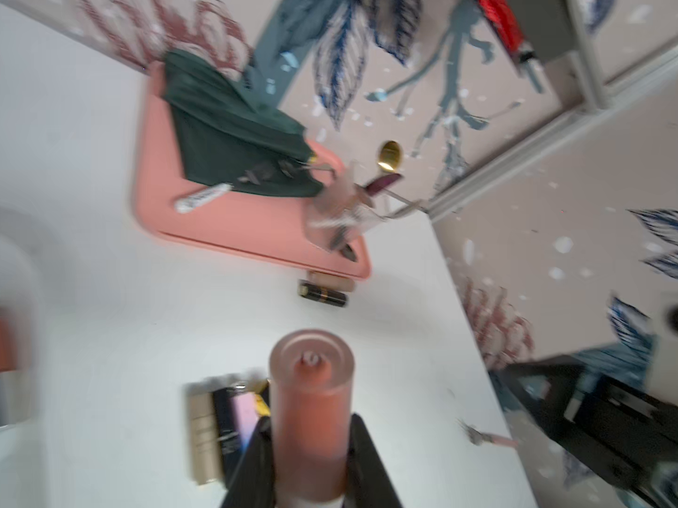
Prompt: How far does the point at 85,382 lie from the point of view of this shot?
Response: 231 mm

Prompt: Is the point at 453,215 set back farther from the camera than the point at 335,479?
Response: Yes

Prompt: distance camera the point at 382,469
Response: 73 mm

